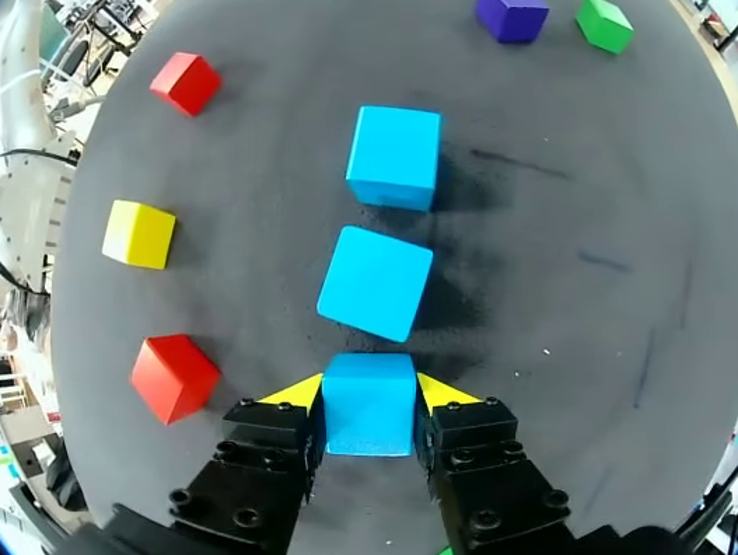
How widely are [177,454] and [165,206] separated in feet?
0.499

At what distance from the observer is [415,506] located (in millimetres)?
112

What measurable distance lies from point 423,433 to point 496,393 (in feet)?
0.165

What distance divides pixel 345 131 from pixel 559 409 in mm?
164

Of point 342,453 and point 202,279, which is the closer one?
point 342,453

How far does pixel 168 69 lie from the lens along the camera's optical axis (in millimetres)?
114

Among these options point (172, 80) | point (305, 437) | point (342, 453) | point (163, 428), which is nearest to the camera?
point (305, 437)

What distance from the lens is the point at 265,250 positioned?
5.02 inches

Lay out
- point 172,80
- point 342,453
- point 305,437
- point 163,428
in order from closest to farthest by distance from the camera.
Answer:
point 305,437 < point 342,453 < point 172,80 < point 163,428

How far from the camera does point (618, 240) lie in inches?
4.13

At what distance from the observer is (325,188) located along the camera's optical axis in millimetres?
125

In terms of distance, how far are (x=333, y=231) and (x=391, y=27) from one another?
129mm

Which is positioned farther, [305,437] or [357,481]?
[357,481]

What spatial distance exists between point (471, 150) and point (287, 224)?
0.088 meters

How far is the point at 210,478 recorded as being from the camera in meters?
0.048

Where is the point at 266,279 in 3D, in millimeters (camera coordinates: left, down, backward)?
(46, 1, -127)

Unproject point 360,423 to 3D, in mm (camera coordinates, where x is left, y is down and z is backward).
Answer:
(3, 47, -86)

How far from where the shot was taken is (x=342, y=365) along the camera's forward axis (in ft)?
0.329

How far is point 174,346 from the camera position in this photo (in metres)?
0.116

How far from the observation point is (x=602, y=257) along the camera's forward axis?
0.106 metres

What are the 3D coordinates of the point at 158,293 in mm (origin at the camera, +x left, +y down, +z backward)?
(119, 10, -136)

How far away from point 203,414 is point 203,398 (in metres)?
0.015
